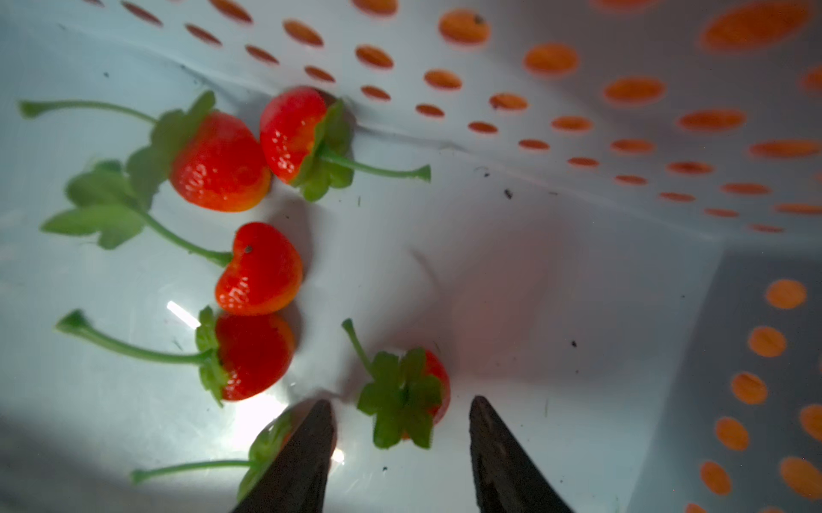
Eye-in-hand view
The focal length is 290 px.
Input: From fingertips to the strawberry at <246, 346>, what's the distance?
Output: I estimate 5.5 cm.
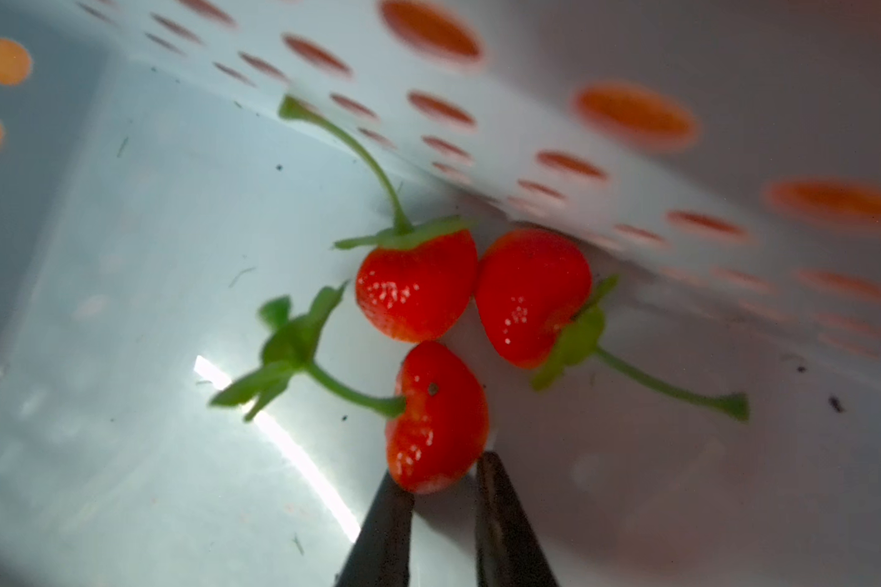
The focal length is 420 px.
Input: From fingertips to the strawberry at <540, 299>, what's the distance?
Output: I estimate 4.6 cm.
